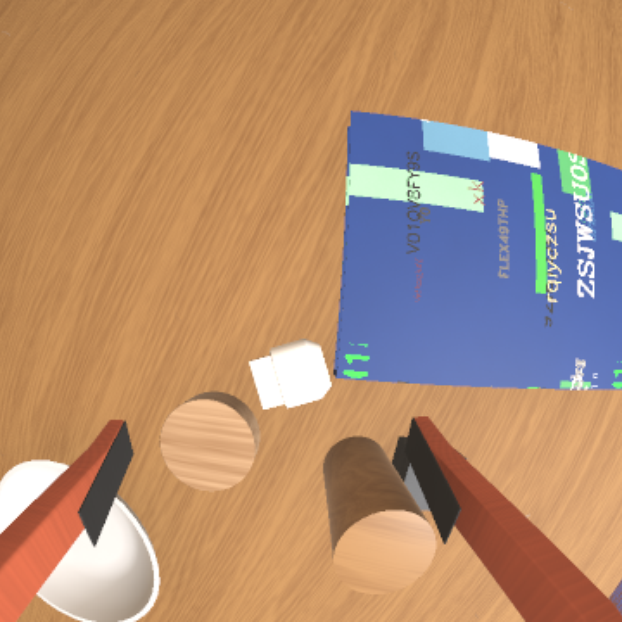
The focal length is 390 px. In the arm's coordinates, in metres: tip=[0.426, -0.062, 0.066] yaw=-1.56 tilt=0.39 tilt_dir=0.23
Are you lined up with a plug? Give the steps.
Plug: pixel (291, 375)
Going straight down, the gripper lands at: (279, 406)
Error right in the picture ≈ 0.005 m
Error up in the picture ≈ 0.017 m
Picture right, in the arm's axes = (cos(yaw), sin(yaw)) = (cos(-1.56), sin(-1.56)) = (0.011, -1.000)
Picture up, in the arm's axes = (-sin(yaw), cos(yaw)) = (1.000, 0.011)
Move = error right × picture right + error up × picture up = 0.005 × (0.011, -1.000) + 0.017 × (1.000, 0.011) = (0.017, -0.005) m
Target = tip + move = (0.426, -0.062) + (0.017, -0.005) = (0.443, -0.067) m
Distance to move = √(0.017² + (-0.005)²) = 0.018 m
Lined up (within 0.02 m)? 0.018 < 0.02, so yes
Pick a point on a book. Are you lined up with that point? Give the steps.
Book: pixel (488, 261)
Going straight down, the gripper lands at: (279, 406)
Error right in the picture ≈ 0.100 m
Error up in the picture ≈ 0.068 m
Picture right, in the arm's axes = (cos(yaw), sin(yaw)) = (cos(-1.56), sin(-1.56)) = (0.011, -1.000)
Picture up, in the arm's axes = (-sin(yaw), cos(yaw)) = (1.000, 0.011)
Move = error right × picture right + error up × picture up = 0.100 × (0.011, -1.000) + 0.068 × (1.000, 0.011) = (0.069, -0.099) m
Target = tip + move = (0.426, -0.062) + (0.069, -0.099) = (0.495, -0.161) m
Distance to move = √(0.069² + (-0.099)²) = 0.121 m
Lined up (within 0.02 m)? 0.121 ≥ 0.02, so no
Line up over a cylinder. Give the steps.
Cylinder: pixel (209, 441)
Going straight down, the gripper lands at: (279, 406)
Error right in the picture ≈ -0.030 m
Error up in the picture ≈ -0.012 m
Picture right, in the arm's axes = (cos(yaw), sin(yaw)) = (cos(-1.56), sin(-1.56)) = (0.011, -1.000)
Picture up, in the arm's axes = (-sin(yaw), cos(yaw)) = (1.000, 0.011)
Move = error right × picture right + error up × picture up = -0.030 × (0.011, -1.000) + (-0.012) × (1.000, 0.011) = (-0.012, 0.030) m
Target = tip + move = (0.426, -0.062) + (-0.012, 0.030) = (0.414, -0.032) m
Distance to move = √((-0.012)² + 0.030²) = 0.032 m
Lined up before moving (within 0.02 m)? 0.032 ≥ 0.02, so no
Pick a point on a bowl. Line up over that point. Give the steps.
Bowl: pixel (88, 571)
Going straight down, the gripper lands at: (279, 406)
Error right in the picture ≈ -0.117 m
Error up in the picture ≈ -0.113 m
Picture right, in the arm's axes = (cos(yaw), sin(yaw)) = (cos(-1.56), sin(-1.56)) = (0.011, -1.000)
Picture up, in the arm's axes = (-sin(yaw), cos(yaw)) = (1.000, 0.011)
Move = error right × picture right + error up × picture up = -0.117 × (0.011, -1.000) + (-0.113) × (1.000, 0.011) = (-0.114, 0.116) m
Target = tip + move = (0.426, -0.062) + (-0.114, 0.116) = (0.312, 0.054) m
Distance to move = √((-0.114)² + 0.116²) = 0.163 m
Lined up before moving (within 0.02 m)? 0.163 ≥ 0.02, so no
